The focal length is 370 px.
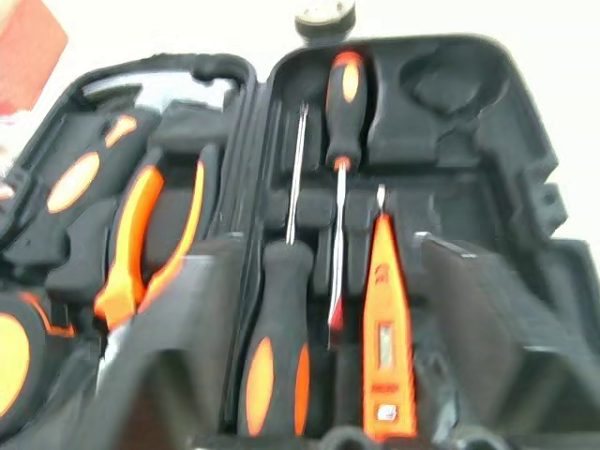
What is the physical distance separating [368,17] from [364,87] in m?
0.104

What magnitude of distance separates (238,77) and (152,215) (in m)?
0.106

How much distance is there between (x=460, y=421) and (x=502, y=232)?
8.4 cm

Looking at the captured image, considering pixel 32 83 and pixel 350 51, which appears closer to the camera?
pixel 350 51

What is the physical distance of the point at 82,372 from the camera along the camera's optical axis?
15.1 cm

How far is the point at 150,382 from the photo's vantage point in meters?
0.091

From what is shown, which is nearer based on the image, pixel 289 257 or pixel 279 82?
pixel 289 257

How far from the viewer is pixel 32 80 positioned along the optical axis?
29.0 cm

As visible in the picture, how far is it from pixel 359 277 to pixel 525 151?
10.0 centimetres

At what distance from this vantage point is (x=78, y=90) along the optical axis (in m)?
0.243

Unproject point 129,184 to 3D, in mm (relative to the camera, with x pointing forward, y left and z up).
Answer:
(197, 91, 22)

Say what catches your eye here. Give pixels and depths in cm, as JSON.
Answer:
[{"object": "slim orange tester screwdriver", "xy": [382, 343], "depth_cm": 13.7}]

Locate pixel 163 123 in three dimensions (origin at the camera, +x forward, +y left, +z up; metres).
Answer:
(0.220, 0.082, 0.061)

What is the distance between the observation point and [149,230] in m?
0.188

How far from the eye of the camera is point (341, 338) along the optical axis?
0.489ft

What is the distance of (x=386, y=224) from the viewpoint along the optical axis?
16.8cm

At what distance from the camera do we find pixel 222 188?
18.1cm

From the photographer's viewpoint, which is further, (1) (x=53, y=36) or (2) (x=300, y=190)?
(1) (x=53, y=36)
